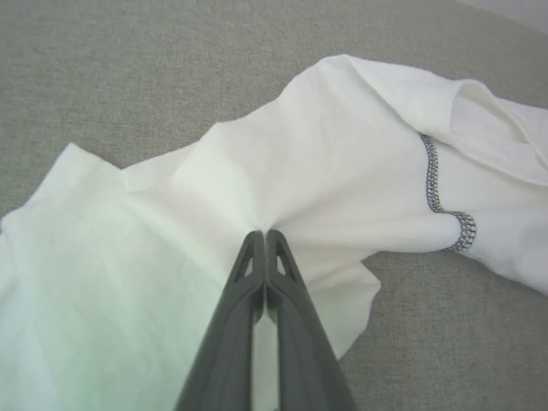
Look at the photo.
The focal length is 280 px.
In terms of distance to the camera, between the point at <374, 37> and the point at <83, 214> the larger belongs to the point at <374, 37>.
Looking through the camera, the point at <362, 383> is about 5.2 in away.
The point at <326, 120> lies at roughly 6.3 in from the camera.
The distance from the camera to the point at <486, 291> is 6.2 in.
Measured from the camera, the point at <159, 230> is 4.7 in away.
